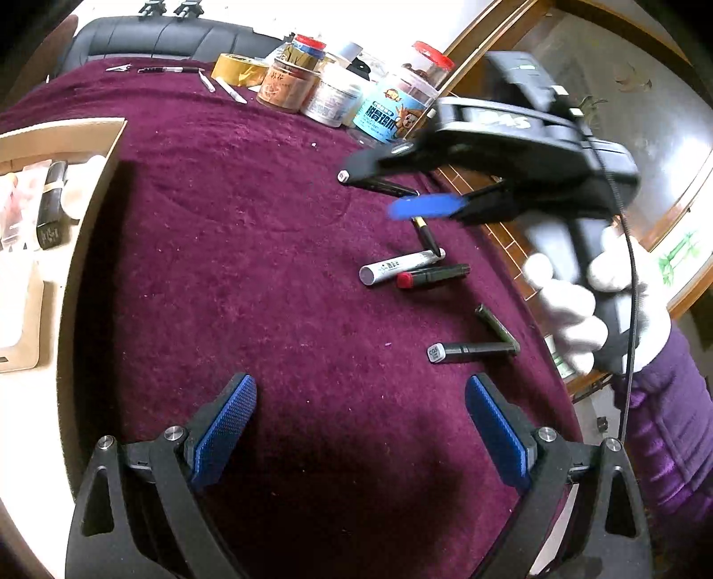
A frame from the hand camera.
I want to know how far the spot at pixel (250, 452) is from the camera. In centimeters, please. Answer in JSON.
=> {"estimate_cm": 9.7}
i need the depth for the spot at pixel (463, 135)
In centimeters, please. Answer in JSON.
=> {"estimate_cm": 8.4}
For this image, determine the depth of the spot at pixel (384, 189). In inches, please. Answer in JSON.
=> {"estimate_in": 12.6}
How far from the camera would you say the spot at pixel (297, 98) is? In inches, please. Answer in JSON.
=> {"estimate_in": 13.2}
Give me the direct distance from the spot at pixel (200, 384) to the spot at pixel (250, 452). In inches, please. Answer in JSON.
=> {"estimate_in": 1.4}
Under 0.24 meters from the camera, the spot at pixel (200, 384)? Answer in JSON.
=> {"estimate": true}
